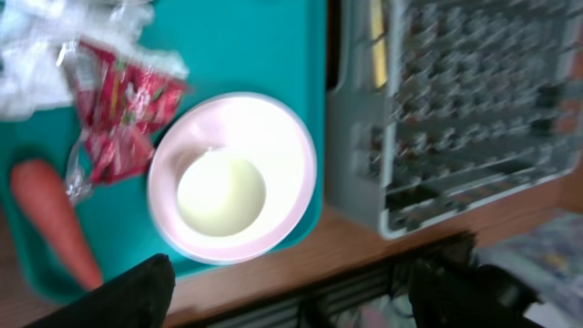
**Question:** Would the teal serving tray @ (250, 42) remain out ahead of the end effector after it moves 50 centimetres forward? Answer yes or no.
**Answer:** no

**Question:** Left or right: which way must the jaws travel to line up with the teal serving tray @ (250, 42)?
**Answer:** left

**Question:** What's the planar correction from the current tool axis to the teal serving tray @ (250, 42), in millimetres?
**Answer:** left: 44 millimetres / up: 52 millimetres

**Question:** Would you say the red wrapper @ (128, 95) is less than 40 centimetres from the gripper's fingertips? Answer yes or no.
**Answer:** yes

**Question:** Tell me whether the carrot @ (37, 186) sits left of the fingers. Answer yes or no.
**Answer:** yes

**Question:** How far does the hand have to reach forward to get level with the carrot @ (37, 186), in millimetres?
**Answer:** 131 millimetres

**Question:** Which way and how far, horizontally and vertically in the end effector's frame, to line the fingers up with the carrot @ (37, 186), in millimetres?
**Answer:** left: 202 millimetres / down: 46 millimetres

